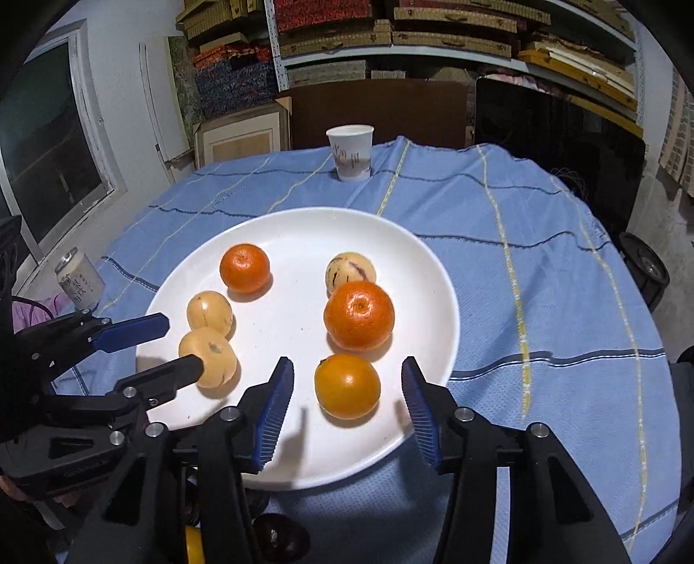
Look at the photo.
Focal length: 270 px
<question>how far away is point <429, 325> from the camera in this shot
Measure in centimetres. Just the number.</question>
<answer>17.7</answer>
<question>Give me the depth of point <477, 195>. Measure in centimetres. Just the number.</question>
<answer>33.5</answer>
<question>Tell me by how much point <253, 103> is farther from the camera than point <249, 413>. Measure in centimetres. Just the number.</question>
<answer>104.5</answer>
<question>please estimate depth for point <546, 361>
Measure in centimetres. Just the number.</question>
<answer>14.6</answer>
